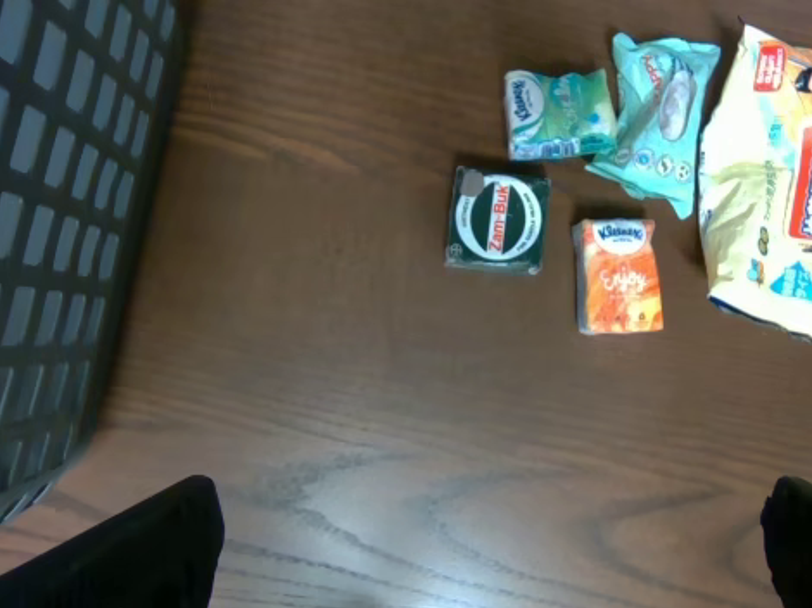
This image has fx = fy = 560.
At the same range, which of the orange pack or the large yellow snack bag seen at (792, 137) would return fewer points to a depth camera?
the orange pack

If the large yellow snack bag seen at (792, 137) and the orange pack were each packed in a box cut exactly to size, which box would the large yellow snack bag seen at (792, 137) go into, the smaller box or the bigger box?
the bigger box

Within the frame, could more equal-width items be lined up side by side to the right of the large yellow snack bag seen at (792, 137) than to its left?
no

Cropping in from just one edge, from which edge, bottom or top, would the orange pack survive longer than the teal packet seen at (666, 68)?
top

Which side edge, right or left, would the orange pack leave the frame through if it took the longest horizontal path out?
left

